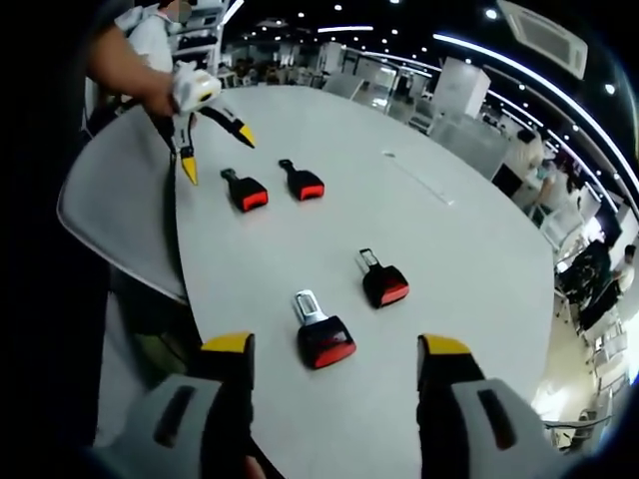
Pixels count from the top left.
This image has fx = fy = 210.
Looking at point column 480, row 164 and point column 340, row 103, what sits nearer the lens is point column 480, row 164.
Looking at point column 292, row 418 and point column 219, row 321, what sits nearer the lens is point column 292, row 418.
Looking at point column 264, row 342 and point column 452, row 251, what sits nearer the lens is point column 264, row 342.
